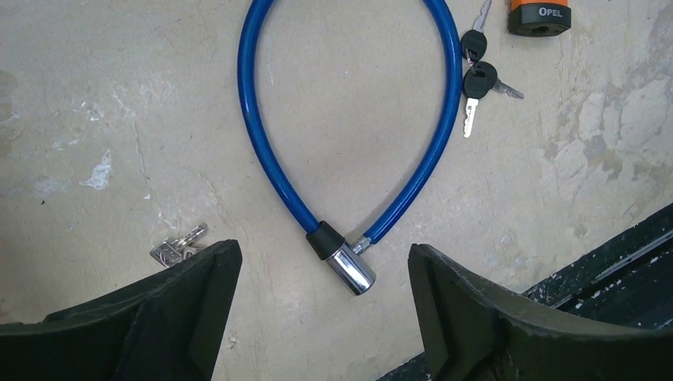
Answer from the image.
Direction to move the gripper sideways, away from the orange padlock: left.
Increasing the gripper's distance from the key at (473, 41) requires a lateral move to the left.
